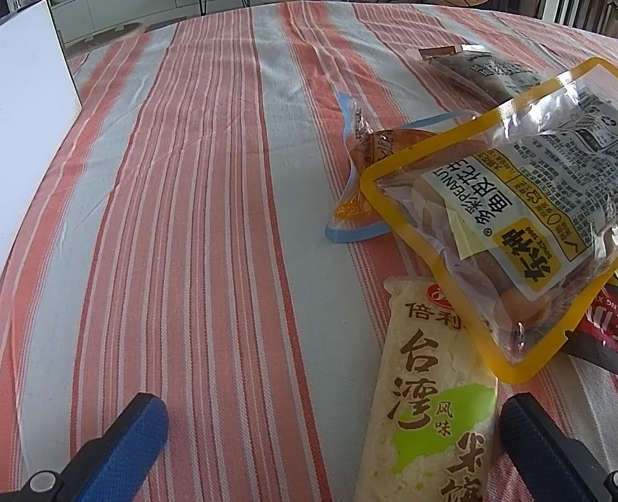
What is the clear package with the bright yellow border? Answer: A bag of peanut snacks
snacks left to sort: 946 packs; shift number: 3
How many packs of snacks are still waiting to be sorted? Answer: 946 packs
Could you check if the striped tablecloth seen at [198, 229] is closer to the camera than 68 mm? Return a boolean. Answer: false
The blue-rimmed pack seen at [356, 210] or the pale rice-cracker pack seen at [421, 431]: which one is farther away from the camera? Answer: blue-rimmed pack
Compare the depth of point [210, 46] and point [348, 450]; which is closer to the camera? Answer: point [348, 450]
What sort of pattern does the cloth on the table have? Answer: It has red, pink and pale stripes of varying widths.
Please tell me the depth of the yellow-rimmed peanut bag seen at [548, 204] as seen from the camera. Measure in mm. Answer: 108
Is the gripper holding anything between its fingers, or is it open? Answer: Open, with nothing held
